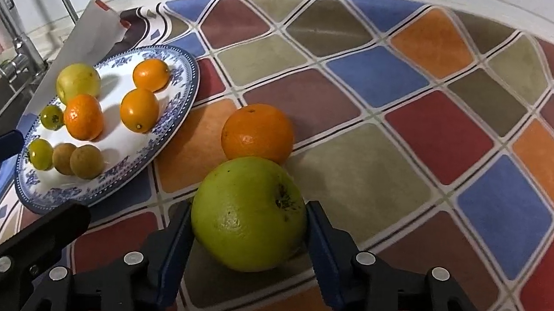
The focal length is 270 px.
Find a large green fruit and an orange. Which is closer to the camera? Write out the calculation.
Large green fruit: at (245, 214), depth ≈ 9.3 cm
Orange: at (257, 134), depth ≈ 14.0 cm
Compare the depths: 9.3 < 14.0
Closer to the camera: large green fruit
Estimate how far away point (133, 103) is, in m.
0.189
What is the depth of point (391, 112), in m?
0.170
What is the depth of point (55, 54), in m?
0.462
